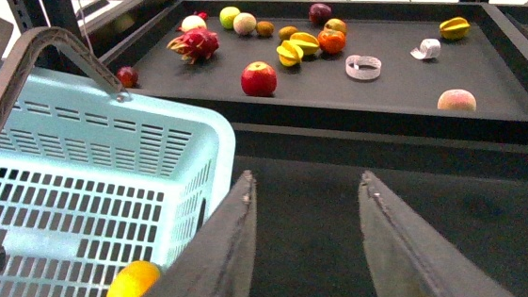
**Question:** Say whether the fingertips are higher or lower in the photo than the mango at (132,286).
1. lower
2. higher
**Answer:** 2.

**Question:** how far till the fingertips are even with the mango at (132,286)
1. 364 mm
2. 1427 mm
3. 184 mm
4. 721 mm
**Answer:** 3.

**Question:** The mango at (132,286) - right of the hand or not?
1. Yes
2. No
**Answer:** 2.

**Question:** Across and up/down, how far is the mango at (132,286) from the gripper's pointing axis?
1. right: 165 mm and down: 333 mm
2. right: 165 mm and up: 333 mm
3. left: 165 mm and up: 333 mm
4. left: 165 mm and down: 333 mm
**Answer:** 4.

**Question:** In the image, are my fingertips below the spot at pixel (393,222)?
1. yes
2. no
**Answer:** 2.

